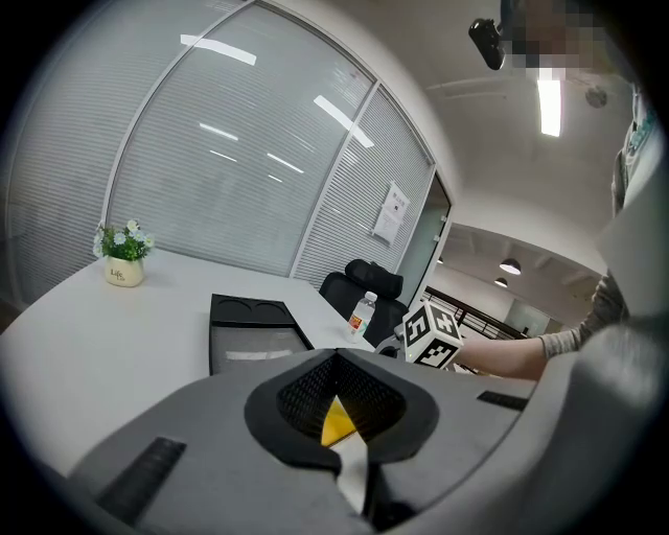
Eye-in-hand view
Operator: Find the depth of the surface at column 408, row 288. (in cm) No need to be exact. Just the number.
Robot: 235
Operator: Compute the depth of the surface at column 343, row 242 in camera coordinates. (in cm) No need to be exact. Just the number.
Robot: 115
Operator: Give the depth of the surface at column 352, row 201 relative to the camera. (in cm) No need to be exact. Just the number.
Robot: 107
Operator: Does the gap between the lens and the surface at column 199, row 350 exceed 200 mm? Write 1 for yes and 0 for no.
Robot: 1
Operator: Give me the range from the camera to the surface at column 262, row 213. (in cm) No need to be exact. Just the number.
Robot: 79
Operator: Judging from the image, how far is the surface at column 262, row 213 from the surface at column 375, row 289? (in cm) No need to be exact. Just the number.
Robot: 76
